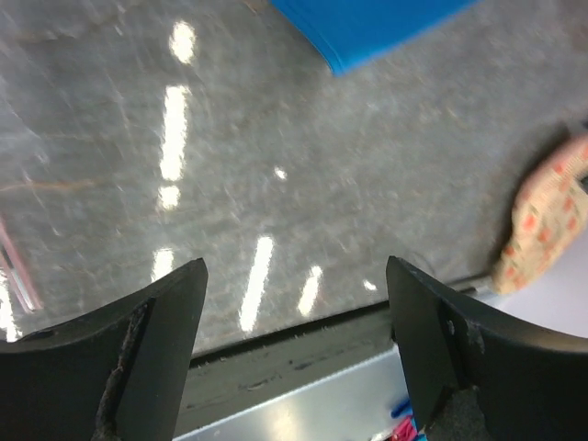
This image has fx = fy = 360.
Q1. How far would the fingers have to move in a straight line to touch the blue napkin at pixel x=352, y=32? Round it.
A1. 6 inches

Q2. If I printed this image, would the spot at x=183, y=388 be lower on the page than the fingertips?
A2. yes

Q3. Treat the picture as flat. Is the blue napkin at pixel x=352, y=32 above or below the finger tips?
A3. above

